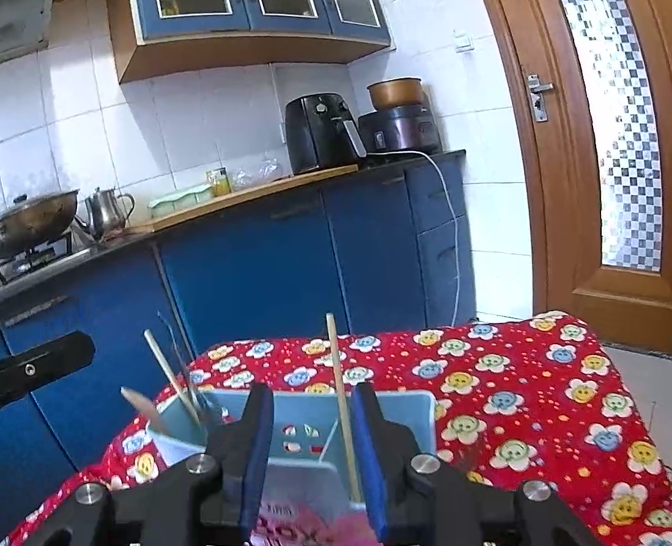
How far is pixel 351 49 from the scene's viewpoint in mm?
1419

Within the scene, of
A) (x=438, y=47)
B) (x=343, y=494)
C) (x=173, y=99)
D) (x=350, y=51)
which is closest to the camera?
(x=343, y=494)

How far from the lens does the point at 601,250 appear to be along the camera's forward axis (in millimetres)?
1157

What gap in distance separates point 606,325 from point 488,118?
93.2 cm

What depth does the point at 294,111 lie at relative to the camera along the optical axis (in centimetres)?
124.6

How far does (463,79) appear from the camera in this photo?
1314mm

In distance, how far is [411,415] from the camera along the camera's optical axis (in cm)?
22.0

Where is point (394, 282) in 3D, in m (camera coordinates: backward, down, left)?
(-1.243, 0.032, -0.194)

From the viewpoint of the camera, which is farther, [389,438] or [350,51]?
[350,51]

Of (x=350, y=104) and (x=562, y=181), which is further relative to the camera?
(x=350, y=104)

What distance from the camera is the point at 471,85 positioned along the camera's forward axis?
51.41 inches

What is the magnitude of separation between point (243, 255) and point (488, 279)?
115.3 centimetres

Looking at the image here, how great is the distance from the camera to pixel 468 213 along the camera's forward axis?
1.539 m

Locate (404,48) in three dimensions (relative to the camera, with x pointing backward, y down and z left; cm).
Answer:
(-143.5, -99.8, -31.7)

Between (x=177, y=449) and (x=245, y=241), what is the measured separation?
68.6 cm

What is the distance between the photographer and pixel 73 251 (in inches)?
31.69

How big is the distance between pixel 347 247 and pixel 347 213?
9.9cm
